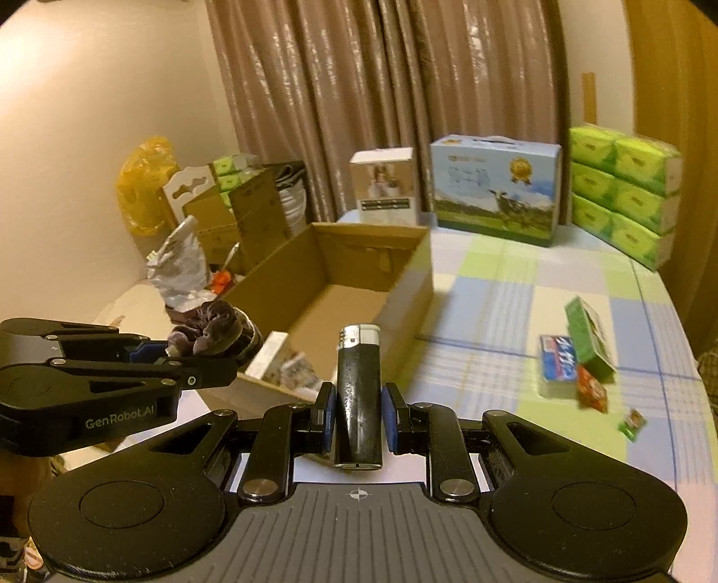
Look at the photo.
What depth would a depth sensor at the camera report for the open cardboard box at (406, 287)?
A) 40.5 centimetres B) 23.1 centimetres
A

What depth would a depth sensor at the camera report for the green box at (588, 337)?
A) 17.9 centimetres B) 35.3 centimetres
B

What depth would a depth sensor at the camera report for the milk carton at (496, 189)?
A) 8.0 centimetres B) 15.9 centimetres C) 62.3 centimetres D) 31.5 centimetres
C

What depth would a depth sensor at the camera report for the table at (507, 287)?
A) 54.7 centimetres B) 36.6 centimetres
A

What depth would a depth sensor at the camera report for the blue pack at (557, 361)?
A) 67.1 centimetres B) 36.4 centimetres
B

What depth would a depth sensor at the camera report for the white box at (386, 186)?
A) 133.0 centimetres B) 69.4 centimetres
B

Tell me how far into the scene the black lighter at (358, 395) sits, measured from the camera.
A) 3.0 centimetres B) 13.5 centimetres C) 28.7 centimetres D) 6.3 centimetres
B

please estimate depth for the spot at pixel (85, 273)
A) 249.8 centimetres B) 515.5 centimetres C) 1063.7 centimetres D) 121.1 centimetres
D

